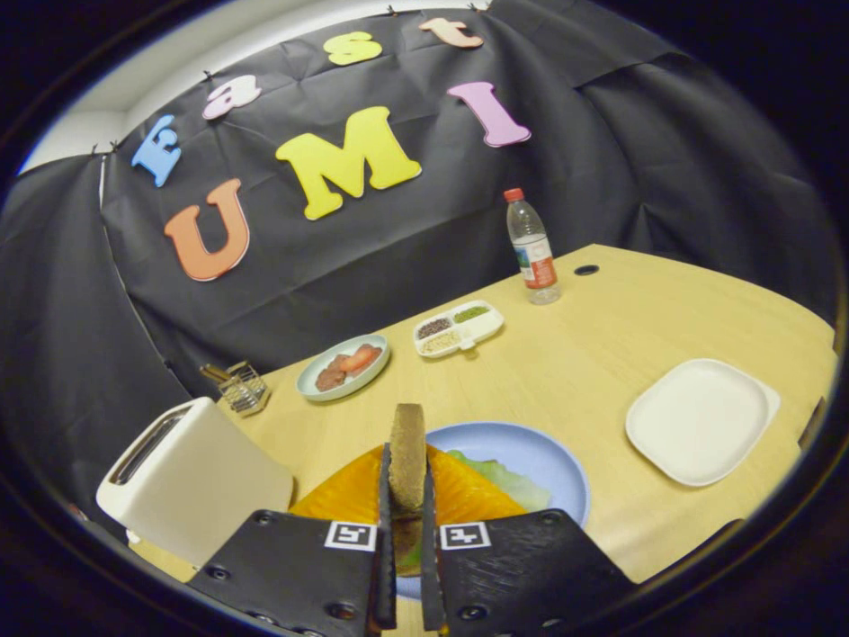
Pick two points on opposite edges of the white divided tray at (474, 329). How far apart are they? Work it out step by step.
Real size ≈ 17.1 cm
Edges: (415, 347), (499, 312)
Size in pixels = √((499 - 415)² + (347 - 312)²) = 91 px
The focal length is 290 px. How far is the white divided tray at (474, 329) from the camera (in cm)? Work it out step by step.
Distance = focal length · real size / size in pixels = 290 · 17.1 / 91 = 54.5 cm
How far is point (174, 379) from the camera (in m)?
0.710
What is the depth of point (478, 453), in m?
0.237
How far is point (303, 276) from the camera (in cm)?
77.7
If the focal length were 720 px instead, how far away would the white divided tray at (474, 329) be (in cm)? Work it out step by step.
Distance = focal length · real size / size in pixels = 720 · 17.1 / 91 = 135.3 cm
